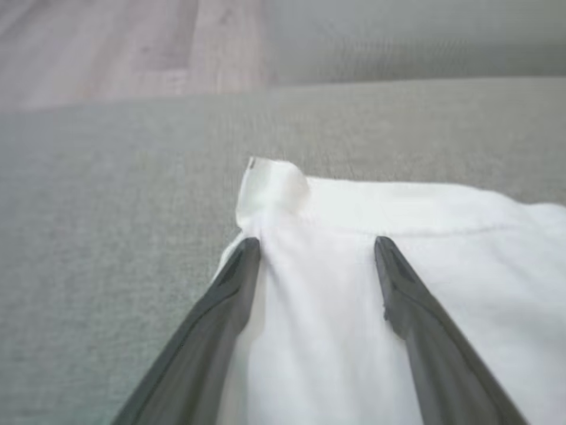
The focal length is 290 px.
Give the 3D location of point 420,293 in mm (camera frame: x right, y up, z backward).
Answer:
(38, -22, -74)

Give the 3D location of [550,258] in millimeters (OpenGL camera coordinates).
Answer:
(97, -16, -92)

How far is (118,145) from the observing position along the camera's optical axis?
0.155m

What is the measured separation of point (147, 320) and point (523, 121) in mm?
208

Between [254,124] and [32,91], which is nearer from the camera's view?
[254,124]

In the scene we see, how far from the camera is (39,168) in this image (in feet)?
0.485

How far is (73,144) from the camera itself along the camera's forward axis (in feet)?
0.520

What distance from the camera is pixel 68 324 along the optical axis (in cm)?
9.5

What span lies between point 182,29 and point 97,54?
0.948ft

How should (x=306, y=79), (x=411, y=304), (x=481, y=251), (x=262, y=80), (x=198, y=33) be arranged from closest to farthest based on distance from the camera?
1. (x=411, y=304)
2. (x=481, y=251)
3. (x=306, y=79)
4. (x=262, y=80)
5. (x=198, y=33)

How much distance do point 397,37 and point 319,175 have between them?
26.3cm

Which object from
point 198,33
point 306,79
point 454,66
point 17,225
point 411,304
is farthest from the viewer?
point 198,33

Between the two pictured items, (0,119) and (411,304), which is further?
(0,119)

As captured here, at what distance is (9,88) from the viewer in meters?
0.885

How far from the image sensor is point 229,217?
0.119 metres

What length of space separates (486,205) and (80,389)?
0.151 m

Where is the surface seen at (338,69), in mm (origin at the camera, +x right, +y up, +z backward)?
(62, 161, -327)

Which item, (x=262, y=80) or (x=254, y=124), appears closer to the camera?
(x=254, y=124)

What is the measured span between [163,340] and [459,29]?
1.298 feet

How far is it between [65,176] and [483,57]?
1.295 feet

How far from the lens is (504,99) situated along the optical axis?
166 mm

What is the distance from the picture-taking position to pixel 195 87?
33.36 inches

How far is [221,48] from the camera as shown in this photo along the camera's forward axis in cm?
98.3
